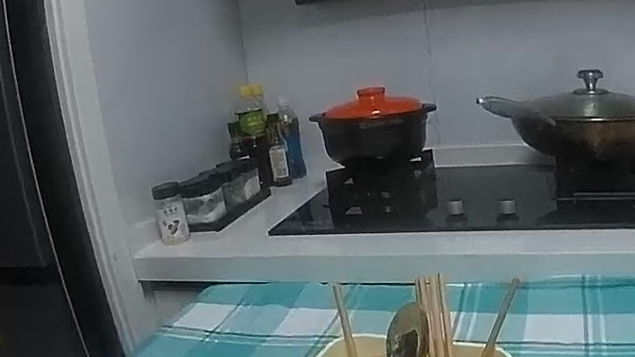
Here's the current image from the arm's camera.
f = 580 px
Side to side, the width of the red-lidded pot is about 20.2 cm.
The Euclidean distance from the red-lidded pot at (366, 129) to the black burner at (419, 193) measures 15.9 cm.
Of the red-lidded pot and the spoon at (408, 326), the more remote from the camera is the red-lidded pot.
